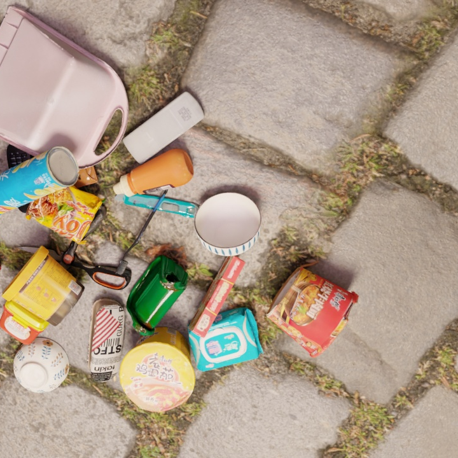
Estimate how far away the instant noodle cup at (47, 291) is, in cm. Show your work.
Edge pixels: (48, 250), (6, 301)
Actual size ≈ 12.2 cm
Apparent size = sqrt((48 - 6)^2 + (301 - 250)^2) = 66 px
Focal length ≈ 580 px
Depth = focal length * actual size / apparent size = 580 * 12.2 / 66 = 107.2 cm
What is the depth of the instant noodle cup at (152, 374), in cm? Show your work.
Edge pixels: (158, 326), (158, 412)
Actual size ≈ 16.2 cm
Apparent size = 412 - 326 = 86 px
Depth = focal length * actual size / apparent size = 580 * 16.2 / 86 = 109.3 cm
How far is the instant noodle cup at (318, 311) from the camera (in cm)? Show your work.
Edge pixels: (355, 293), (309, 355)
Actual size ≈ 13.7 cm
Apparent size = sqrt((355 - 309)^2 + (355 - 293)^2) = 77 px
Depth = focal length * actual size / apparent size = 580 * 13.7 / 77 = 103.2 cm
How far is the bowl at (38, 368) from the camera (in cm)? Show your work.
Edge pixels: (13, 365), (69, 365)
Actual size ≈ 11.3 cm
Apparent size = 69 - 13 = 56 px
Depth = focal length * actual size / apparent size = 580 * 11.3 / 56 = 117.0 cm
